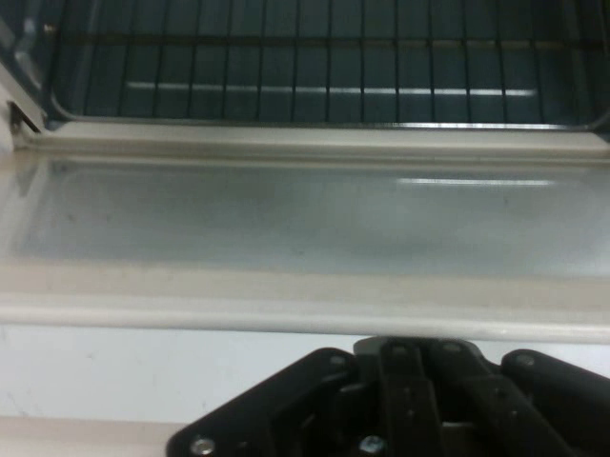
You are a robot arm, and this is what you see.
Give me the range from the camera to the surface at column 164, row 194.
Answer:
40.4 cm.
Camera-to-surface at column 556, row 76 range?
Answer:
41.3 cm.
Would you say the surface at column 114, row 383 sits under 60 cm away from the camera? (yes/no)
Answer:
Yes.
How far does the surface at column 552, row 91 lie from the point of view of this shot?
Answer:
41.0 cm.
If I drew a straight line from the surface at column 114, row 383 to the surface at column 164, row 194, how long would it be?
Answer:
12.9 cm.
